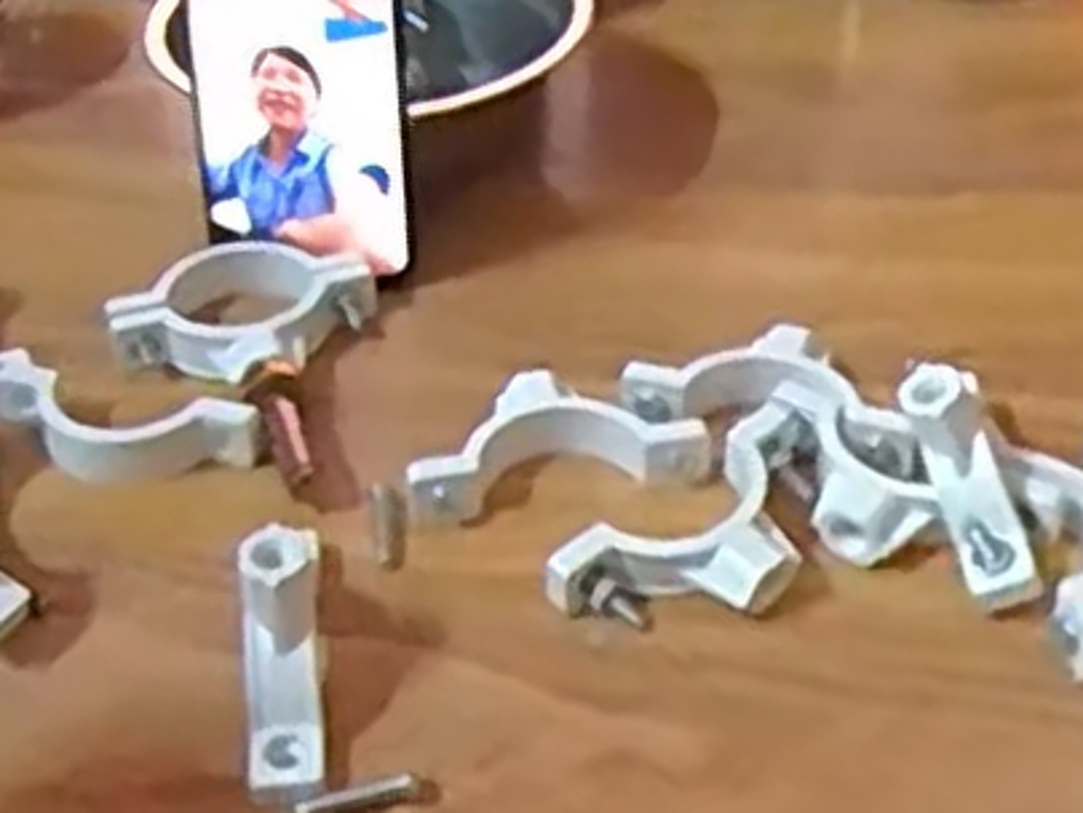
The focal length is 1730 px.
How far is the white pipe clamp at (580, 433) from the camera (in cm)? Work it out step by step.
Endpoints: (401, 481), (708, 427)
Real size ≈ 9.5 cm
Size in pixels = √((708 − 401)² + (481 − 427)²) = 312 px
Depth = focal length × real size / size in pixels = 1730 × 9.5 / 312 = 52.7 cm
